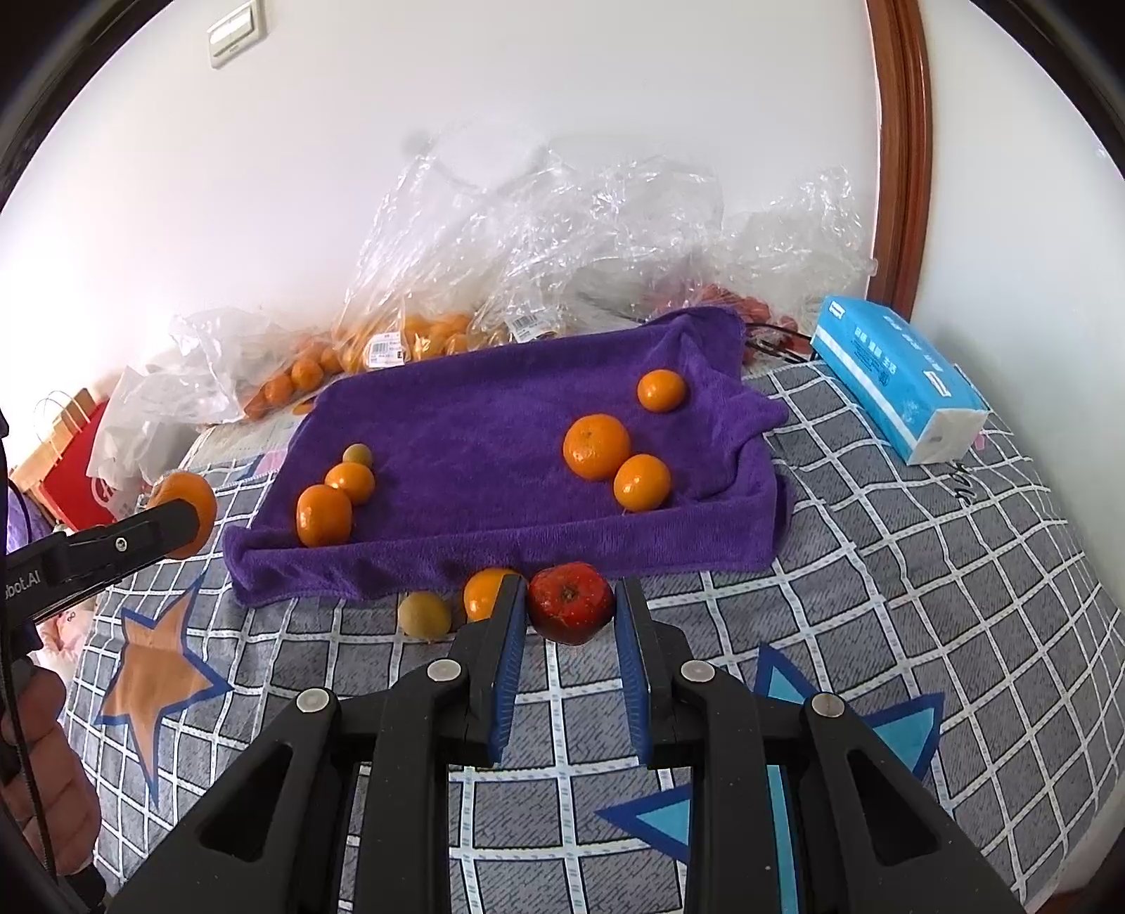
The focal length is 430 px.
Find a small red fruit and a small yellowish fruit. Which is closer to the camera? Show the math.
Small red fruit: at (571, 602), depth ≈ 10.8 cm
Small yellowish fruit: at (424, 614), depth ≈ 20.4 cm
Comparison: 10.8 < 20.4
Answer: small red fruit
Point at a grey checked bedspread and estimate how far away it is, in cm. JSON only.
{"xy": [915, 563], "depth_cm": 18.9}
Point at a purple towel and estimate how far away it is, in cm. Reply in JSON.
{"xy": [479, 436], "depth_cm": 32.2}
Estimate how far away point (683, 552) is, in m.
0.22
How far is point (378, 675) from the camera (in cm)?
19.8
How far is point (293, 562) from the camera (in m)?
0.22
